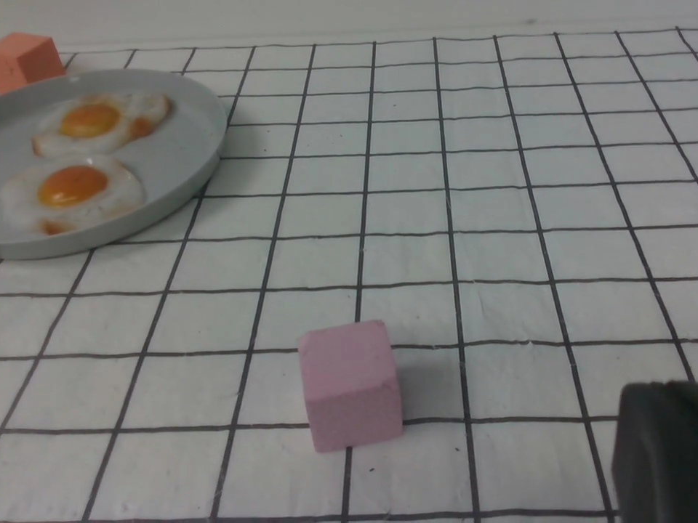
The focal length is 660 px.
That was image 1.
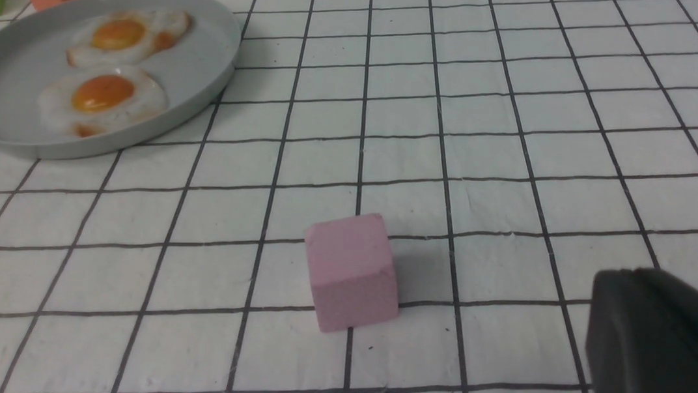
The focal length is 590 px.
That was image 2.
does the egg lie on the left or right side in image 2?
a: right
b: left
b
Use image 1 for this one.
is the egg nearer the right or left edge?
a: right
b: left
b
